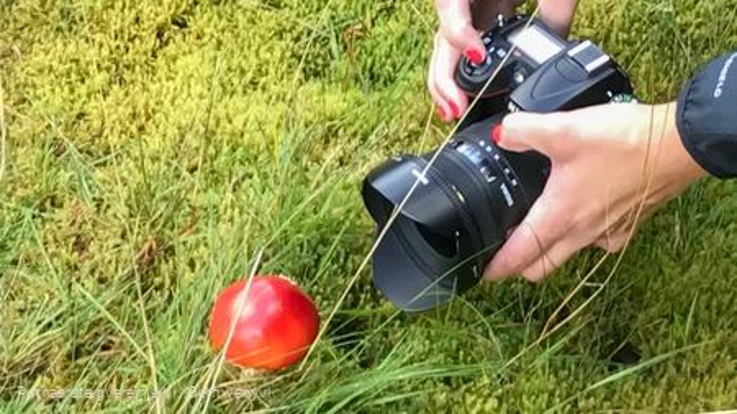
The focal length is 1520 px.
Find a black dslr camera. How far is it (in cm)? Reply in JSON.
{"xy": [477, 164], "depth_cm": 99.7}
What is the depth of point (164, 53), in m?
1.242
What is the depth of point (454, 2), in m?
1.044
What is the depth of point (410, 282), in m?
1.044
